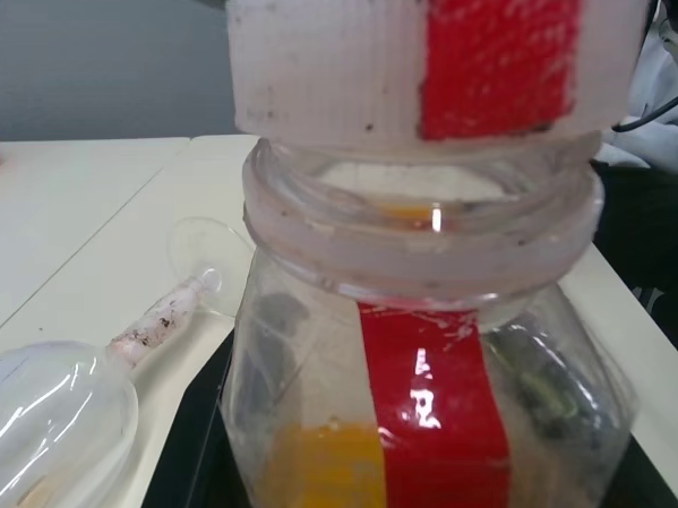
farther from camera (the point at 123,464 vs the point at 326,441): The point at 123,464.
estimated depth of the point at 57,430: 175 mm.
the point at 136,224 distance to camera: 405 mm.
farther object (the point at 488,80 | the point at 213,466): The point at 488,80.
measured distance the point at 213,466 to the point at 80,358: 163 mm.
the point at 80,358 observed depth: 191 mm.
